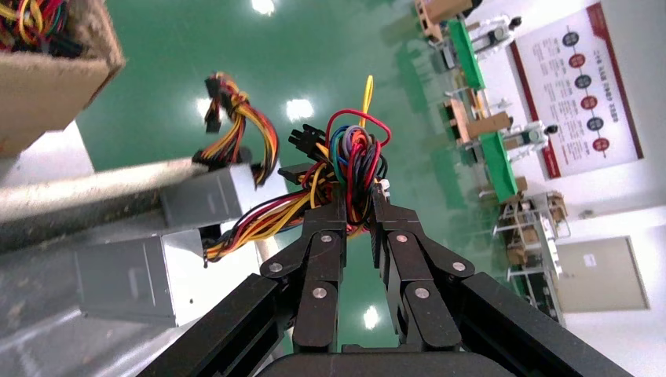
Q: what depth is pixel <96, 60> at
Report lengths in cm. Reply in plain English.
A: Pixel <96, 60> lies at roughly 33.2 centimeters from the camera.
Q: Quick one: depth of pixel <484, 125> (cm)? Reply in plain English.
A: The depth of pixel <484, 125> is 380.6 centimeters.
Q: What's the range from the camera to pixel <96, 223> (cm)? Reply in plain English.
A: From the lens, pixel <96, 223> is about 41.9 centimeters away.
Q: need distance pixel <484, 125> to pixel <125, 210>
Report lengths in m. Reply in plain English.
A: Going straight from pixel <484, 125> to pixel <125, 210> covers 3.961 meters.
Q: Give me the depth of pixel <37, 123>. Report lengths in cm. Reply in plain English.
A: Pixel <37, 123> sits 35.6 centimeters from the camera.
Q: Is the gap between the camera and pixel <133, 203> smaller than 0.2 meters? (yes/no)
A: No.
